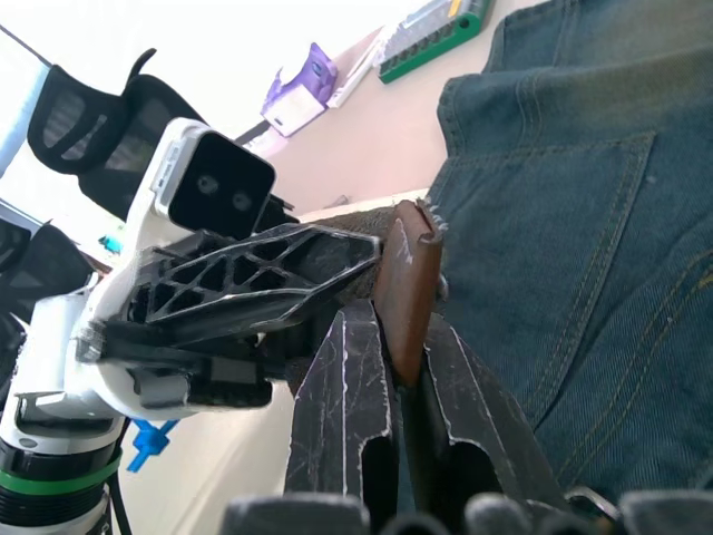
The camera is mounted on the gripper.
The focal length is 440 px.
Q: Tell me if pixel 438,196 is farther away than pixel 89,336. True or false?
A: true
Q: What's the distance from my viewpoint to pixel 77,431? (Unit: inches) Leave out the unit.
A: 8.6
Q: Estimate how far from the lens pixel 177,381 is. (Unit: inches) Leave out the unit.
A: 5.3
